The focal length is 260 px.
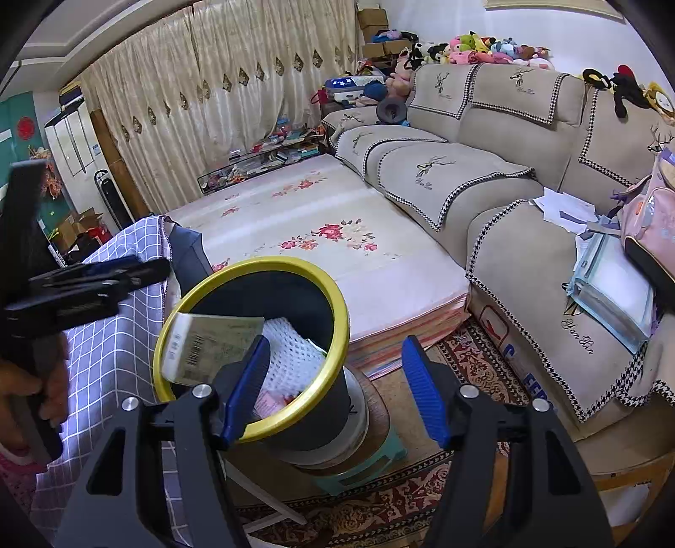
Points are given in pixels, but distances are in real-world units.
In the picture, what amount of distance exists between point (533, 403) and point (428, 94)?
1984 millimetres

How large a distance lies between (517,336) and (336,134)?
1804 millimetres

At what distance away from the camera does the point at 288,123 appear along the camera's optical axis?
2347mm

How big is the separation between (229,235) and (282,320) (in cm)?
124.5

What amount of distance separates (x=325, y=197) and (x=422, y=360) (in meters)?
1.53

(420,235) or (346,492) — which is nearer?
(346,492)

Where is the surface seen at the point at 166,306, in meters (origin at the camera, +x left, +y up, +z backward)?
(0.257, -0.046, -0.336)

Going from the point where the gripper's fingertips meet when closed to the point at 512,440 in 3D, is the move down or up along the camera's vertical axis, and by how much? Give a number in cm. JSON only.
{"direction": "down", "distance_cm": 1.8}

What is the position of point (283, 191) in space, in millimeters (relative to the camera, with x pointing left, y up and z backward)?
(369, 603, -1765)

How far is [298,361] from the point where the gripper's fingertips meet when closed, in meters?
0.23

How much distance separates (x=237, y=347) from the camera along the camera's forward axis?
30.0 centimetres

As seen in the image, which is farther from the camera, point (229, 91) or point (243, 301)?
point (229, 91)

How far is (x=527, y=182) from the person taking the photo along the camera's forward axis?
0.78 metres

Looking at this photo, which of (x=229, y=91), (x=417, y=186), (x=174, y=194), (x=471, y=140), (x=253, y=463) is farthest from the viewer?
(x=174, y=194)

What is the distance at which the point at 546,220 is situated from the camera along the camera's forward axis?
543 millimetres

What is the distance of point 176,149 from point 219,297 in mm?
2700

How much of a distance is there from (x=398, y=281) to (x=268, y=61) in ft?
8.26

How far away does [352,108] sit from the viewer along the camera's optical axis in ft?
5.82

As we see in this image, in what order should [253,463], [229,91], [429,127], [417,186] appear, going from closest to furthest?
1. [253,463]
2. [417,186]
3. [429,127]
4. [229,91]

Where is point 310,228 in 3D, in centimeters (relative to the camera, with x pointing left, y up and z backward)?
(12.2, 24.1, -129.5)

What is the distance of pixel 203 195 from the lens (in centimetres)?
247.7

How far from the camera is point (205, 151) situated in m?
2.28

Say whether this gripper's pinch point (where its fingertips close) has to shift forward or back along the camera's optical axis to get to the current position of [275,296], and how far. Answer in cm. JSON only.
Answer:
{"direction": "forward", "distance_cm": 21.8}

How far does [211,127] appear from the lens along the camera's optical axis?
2.16m

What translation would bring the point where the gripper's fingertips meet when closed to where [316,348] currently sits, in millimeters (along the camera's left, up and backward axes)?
(27, -65, -223)

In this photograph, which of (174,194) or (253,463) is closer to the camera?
(253,463)

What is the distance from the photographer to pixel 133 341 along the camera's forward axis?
22.7 centimetres
